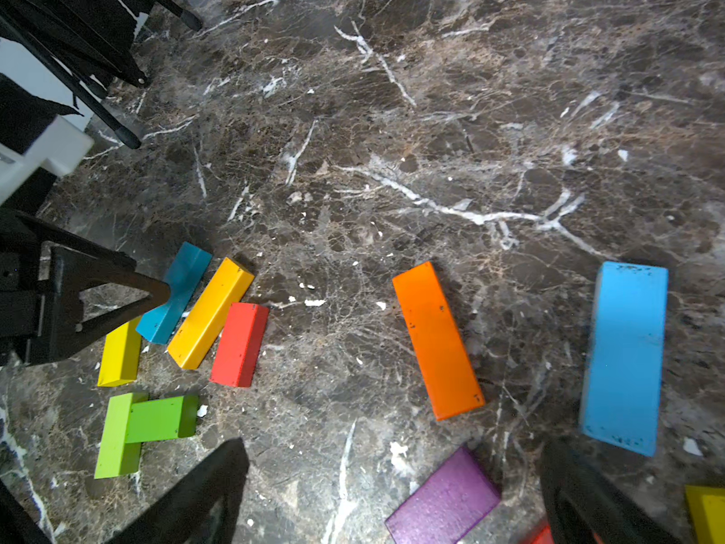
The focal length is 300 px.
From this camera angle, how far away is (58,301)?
0.655 ft

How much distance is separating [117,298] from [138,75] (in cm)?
33.2

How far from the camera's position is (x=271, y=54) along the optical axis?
15.43 inches

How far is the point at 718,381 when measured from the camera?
0.436 feet

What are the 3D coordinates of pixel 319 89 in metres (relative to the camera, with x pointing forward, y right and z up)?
(0.330, -0.044, 0.179)

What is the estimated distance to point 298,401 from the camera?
0.226 metres

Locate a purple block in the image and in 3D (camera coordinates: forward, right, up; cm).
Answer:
(446, 499), at (15.4, 4.4, -11.2)

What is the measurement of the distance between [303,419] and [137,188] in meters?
0.372

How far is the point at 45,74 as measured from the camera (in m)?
0.545

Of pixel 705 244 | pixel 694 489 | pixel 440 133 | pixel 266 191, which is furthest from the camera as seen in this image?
pixel 266 191

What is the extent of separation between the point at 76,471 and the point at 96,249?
0.195 metres

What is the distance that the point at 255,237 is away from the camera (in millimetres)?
299

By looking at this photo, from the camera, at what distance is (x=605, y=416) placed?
13.7cm

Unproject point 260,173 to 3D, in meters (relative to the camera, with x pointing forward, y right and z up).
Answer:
(0.325, -0.103, 0.093)

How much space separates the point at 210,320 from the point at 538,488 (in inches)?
10.18

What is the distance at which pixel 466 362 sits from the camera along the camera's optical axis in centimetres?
17.2

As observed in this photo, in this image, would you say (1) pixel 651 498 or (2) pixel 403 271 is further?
(2) pixel 403 271

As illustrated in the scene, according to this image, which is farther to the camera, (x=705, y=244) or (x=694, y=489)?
(x=705, y=244)
